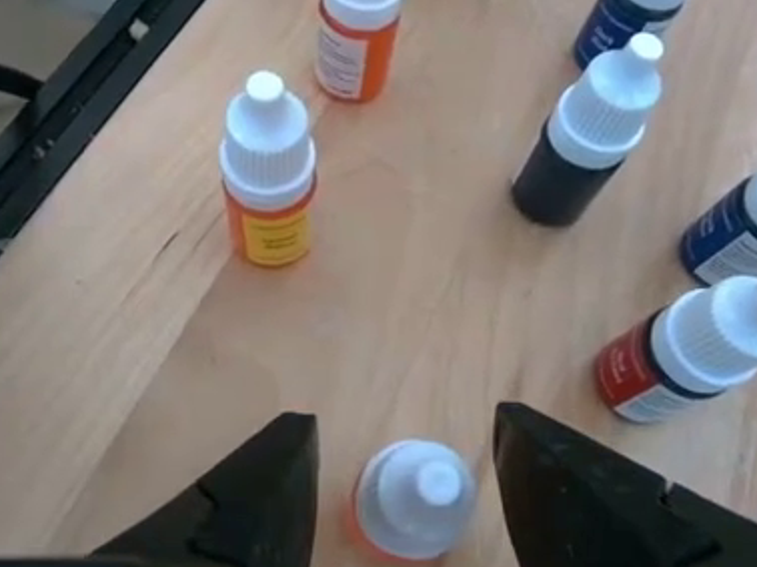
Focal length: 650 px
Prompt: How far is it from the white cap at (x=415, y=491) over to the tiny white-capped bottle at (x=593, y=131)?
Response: About 8.1 centimetres, straight-line.

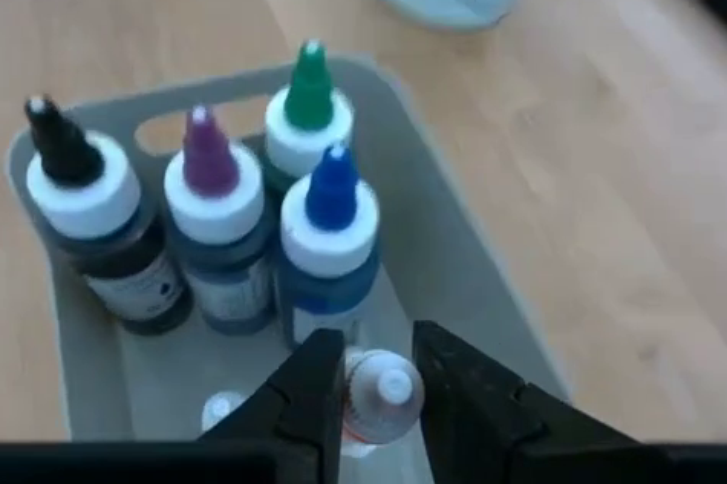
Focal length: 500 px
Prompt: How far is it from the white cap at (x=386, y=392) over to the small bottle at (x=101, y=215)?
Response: About 9.4 centimetres, straight-line.

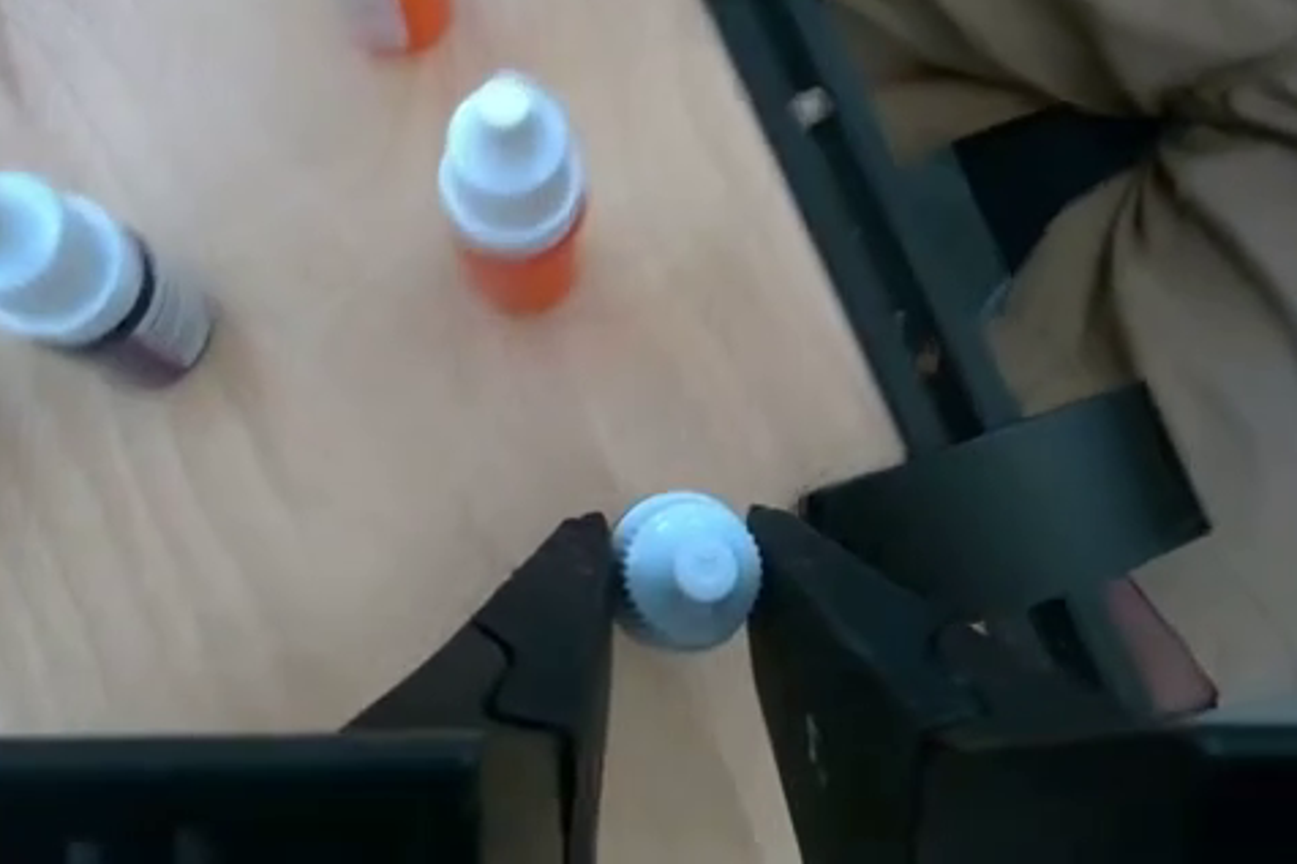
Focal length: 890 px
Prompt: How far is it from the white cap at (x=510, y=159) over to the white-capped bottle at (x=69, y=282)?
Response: About 5.2 centimetres, straight-line.

